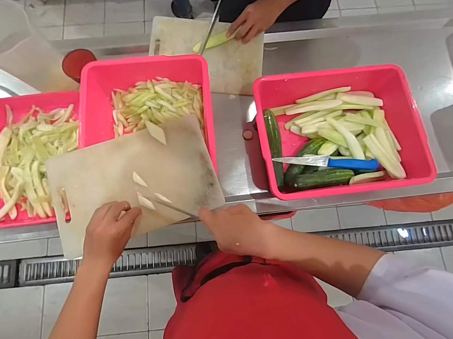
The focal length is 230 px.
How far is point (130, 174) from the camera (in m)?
0.496
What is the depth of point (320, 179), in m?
0.555
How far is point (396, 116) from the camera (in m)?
0.538
